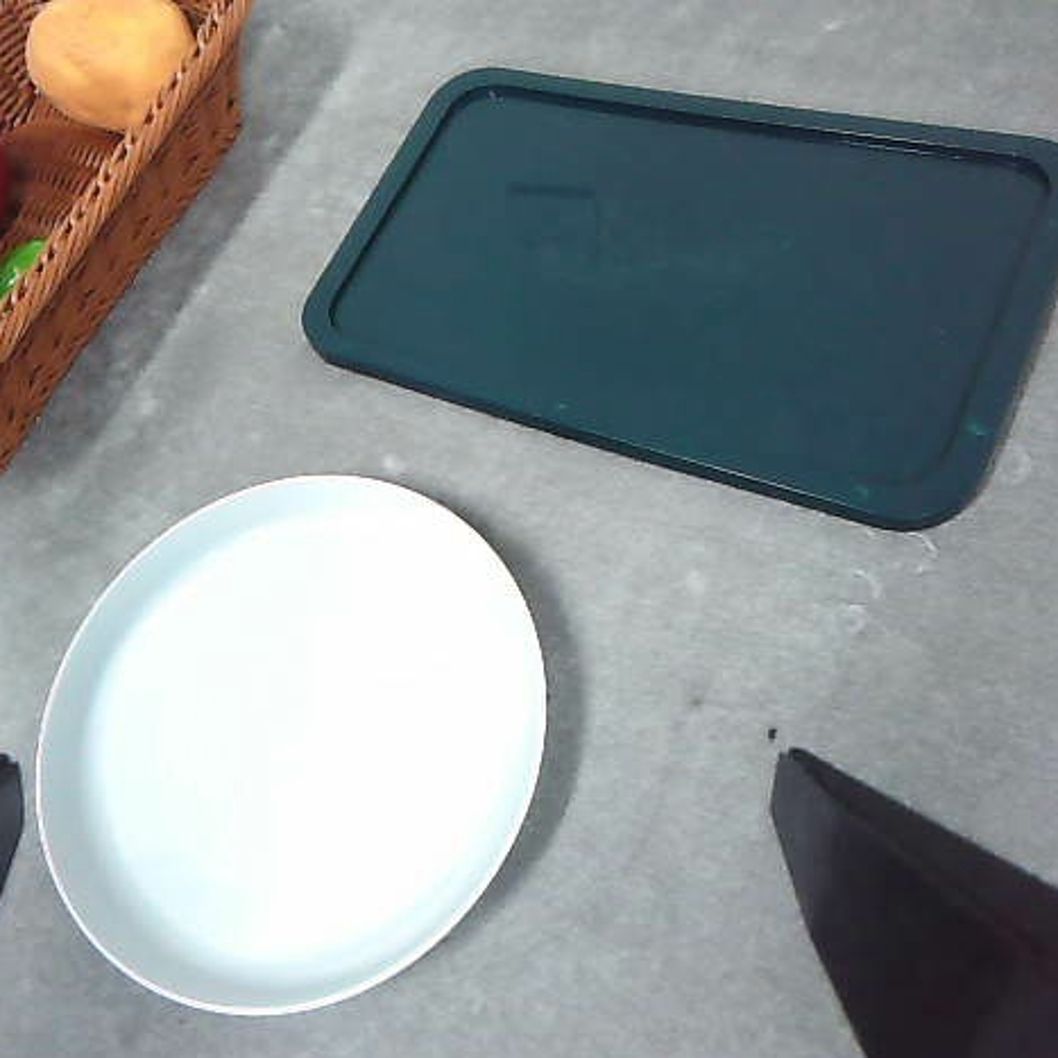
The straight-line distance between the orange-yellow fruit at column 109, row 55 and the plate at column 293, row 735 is 321 mm.
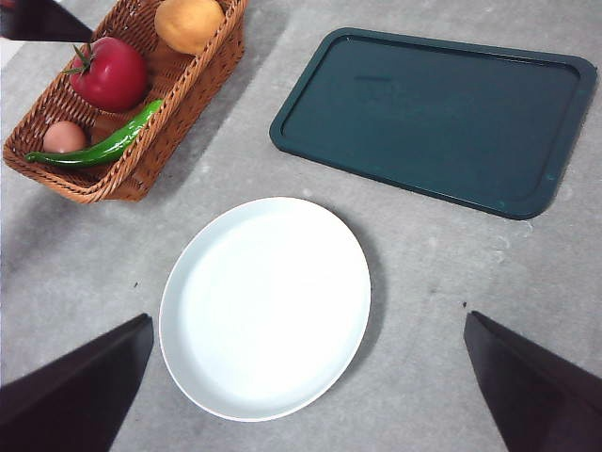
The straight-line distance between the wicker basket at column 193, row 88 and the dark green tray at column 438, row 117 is 255 mm.
